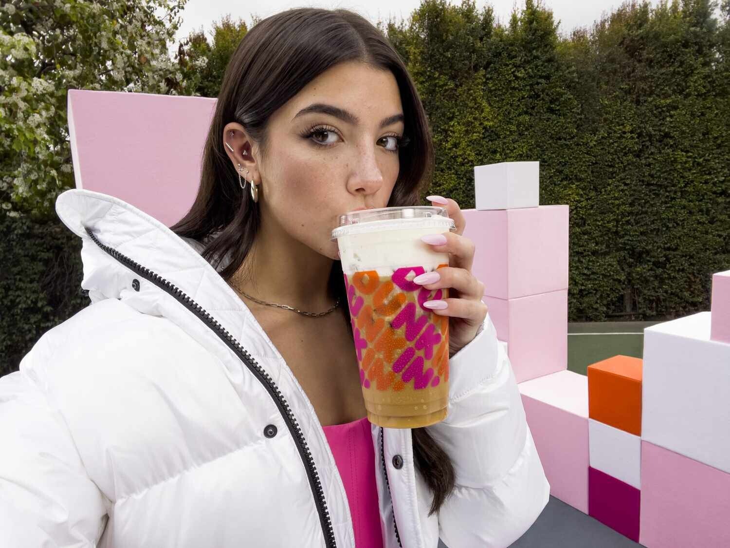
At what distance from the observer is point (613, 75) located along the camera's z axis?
649 cm

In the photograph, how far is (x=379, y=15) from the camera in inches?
277

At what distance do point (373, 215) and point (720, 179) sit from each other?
7.31 meters

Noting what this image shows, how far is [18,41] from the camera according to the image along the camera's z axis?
3.67 metres

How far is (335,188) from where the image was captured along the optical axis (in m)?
0.88

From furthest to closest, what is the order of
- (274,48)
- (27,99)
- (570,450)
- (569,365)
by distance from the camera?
(569,365) > (27,99) > (570,450) > (274,48)

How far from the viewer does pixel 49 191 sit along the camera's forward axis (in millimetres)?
4562

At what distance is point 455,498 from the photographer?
993mm

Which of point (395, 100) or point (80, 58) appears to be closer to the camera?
point (395, 100)

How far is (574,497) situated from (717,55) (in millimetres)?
6425

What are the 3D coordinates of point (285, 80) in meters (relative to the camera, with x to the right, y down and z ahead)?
(-0.15, -0.37, 0.90)

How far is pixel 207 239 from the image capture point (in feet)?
3.59

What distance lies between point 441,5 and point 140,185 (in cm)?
542

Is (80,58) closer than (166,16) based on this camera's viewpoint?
Yes

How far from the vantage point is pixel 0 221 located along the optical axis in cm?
469

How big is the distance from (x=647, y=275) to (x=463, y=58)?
3956 mm

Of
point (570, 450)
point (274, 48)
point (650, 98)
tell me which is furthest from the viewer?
point (650, 98)

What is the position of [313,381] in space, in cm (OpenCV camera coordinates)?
(-11, 24, 105)

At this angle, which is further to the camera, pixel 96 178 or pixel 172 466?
pixel 96 178

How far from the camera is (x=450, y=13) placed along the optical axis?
6699 millimetres

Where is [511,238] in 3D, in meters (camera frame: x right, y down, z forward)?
(1.01, -0.25, 3.29)

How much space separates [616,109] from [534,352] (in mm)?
4612

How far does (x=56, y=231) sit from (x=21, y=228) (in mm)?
286
